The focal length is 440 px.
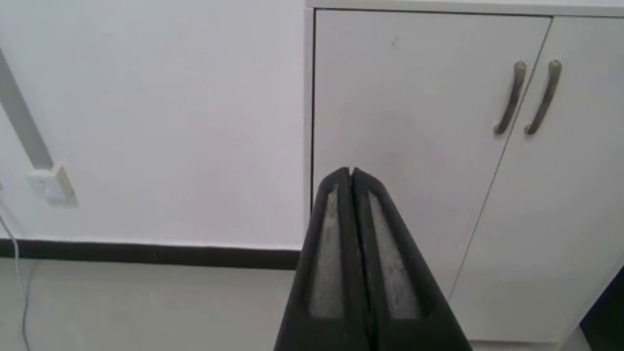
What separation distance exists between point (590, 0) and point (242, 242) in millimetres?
767

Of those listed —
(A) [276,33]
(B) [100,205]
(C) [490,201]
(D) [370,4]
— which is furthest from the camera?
(B) [100,205]

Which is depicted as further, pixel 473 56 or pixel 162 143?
pixel 162 143

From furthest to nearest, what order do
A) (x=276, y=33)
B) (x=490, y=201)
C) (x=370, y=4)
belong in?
(x=276, y=33)
(x=490, y=201)
(x=370, y=4)

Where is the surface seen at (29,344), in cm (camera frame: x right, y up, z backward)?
(-57.7, -34.5, -88.2)

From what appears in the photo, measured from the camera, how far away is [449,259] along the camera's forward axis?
2.093 ft

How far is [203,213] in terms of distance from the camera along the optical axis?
0.933 metres

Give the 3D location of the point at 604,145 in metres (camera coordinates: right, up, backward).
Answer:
(0.332, 0.034, -0.503)

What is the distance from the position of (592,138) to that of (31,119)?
34.13 inches

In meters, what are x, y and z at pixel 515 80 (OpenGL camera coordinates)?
(0.204, 0.095, -0.451)

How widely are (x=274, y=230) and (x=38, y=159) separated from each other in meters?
0.473

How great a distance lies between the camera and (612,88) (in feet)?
1.507

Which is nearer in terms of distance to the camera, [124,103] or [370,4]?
[370,4]

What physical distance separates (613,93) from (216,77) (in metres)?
0.548

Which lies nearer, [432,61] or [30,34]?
[432,61]

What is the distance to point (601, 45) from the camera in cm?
43.1

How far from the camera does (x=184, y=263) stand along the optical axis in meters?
1.021

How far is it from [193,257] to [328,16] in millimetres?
737

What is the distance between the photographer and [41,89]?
0.760m

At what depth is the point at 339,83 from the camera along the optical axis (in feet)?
1.492

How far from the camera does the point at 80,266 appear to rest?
1018 mm

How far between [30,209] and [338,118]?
0.788m

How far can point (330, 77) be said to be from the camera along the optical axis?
0.450 meters
